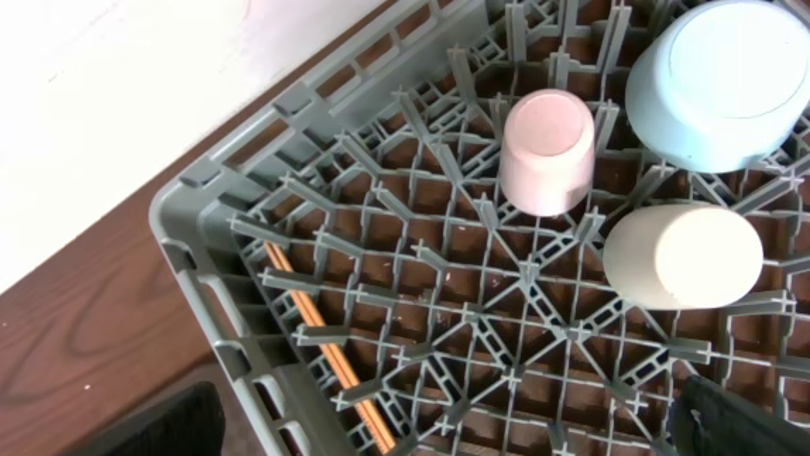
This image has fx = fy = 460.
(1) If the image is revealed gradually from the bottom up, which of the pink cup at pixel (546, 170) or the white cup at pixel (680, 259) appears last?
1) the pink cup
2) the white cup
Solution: 1
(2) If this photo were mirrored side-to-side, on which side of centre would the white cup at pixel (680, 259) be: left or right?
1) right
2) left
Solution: 2
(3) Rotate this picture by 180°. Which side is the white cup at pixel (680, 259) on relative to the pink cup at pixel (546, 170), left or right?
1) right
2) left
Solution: 2
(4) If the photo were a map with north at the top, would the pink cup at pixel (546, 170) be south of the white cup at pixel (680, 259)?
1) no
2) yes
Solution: 1
